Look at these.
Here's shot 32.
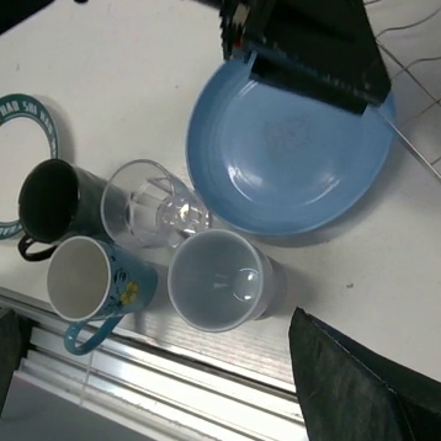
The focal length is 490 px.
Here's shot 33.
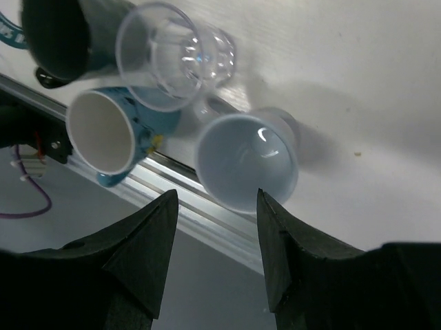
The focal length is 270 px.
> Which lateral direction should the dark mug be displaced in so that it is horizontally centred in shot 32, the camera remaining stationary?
Right.
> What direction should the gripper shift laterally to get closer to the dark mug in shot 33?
Left.
